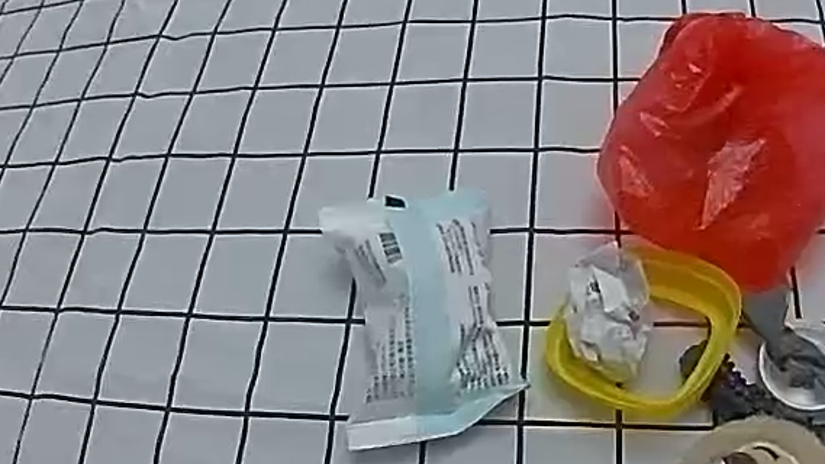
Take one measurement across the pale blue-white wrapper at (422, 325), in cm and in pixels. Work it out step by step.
Physical size ≈ 10.3 cm
Opposite edges: (404, 199), (440, 439)
Size in pixels = sqrt((440 - 404)^2 + (439 - 199)^2) = 243 px
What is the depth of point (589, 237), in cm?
40.0
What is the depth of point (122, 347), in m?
0.38
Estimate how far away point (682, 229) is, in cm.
34.9
